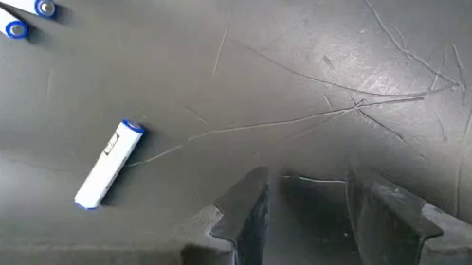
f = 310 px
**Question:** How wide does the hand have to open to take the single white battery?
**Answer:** 1.0 cm

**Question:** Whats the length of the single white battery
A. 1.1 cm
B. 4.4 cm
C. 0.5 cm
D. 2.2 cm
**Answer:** B

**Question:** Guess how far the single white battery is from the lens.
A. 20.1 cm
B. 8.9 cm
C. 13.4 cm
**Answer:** C

